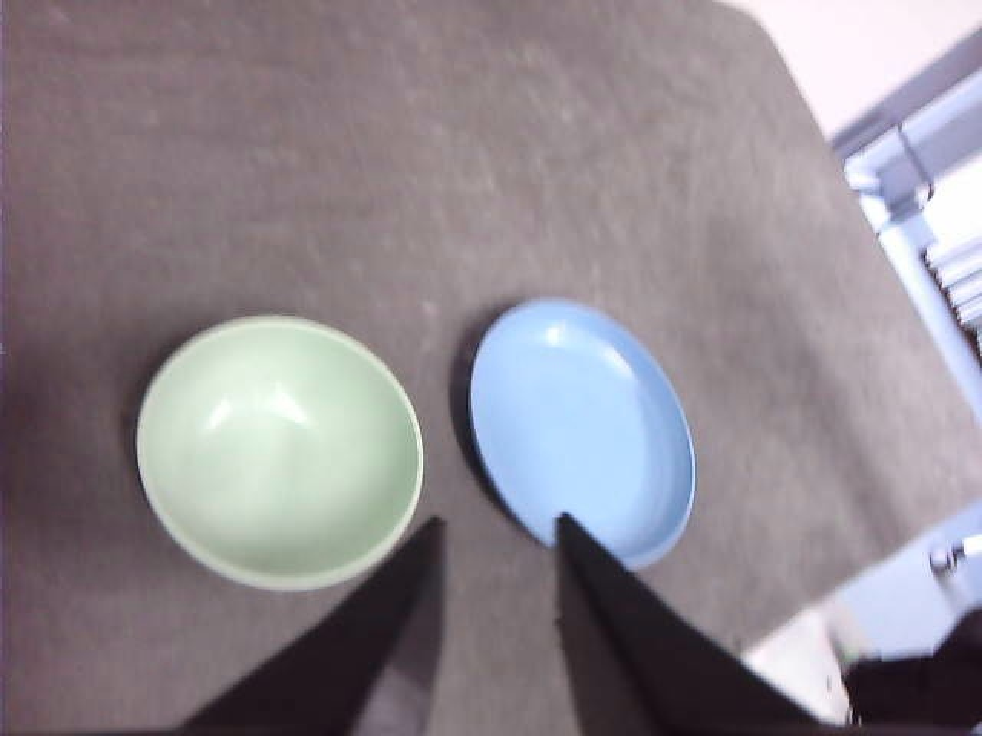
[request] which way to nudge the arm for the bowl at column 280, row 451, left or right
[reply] Left.
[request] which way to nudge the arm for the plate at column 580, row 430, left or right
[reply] Right.
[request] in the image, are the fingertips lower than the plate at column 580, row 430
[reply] Yes.
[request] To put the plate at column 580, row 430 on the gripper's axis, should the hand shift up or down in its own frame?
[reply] Down.
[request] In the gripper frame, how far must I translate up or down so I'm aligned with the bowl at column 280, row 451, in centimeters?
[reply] Down by 10.4 cm.
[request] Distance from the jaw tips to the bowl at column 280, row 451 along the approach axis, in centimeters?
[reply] Around 23.5 cm.
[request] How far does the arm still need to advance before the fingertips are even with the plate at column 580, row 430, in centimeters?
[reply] Around 36.0 cm.
